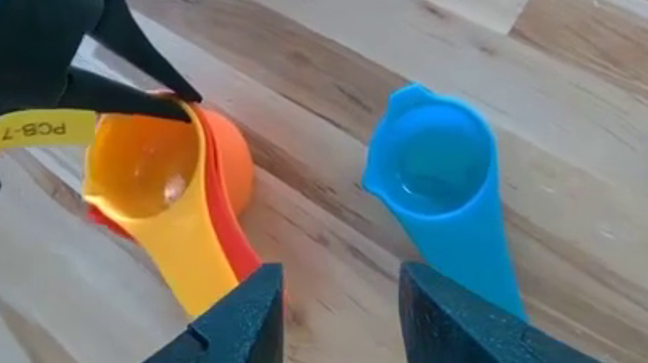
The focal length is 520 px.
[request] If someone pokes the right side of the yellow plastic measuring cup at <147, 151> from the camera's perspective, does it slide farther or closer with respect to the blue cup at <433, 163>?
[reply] farther
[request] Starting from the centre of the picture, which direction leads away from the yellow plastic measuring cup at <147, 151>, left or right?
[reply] right
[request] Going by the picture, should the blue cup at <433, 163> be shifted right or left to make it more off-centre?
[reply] right
